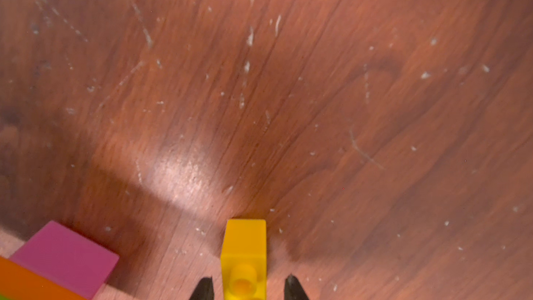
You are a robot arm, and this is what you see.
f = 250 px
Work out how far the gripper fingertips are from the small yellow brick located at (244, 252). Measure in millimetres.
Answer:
22 mm.
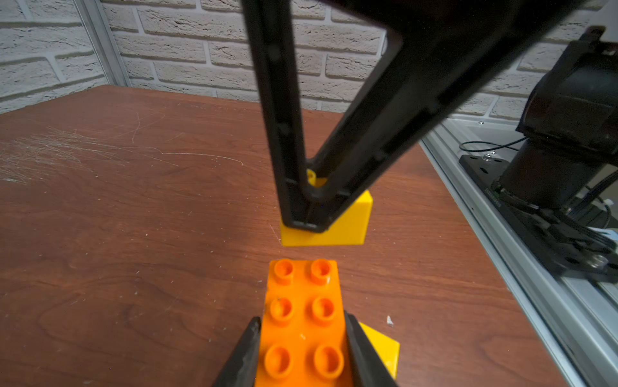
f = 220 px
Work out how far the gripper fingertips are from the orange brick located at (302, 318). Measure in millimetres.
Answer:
7 mm.
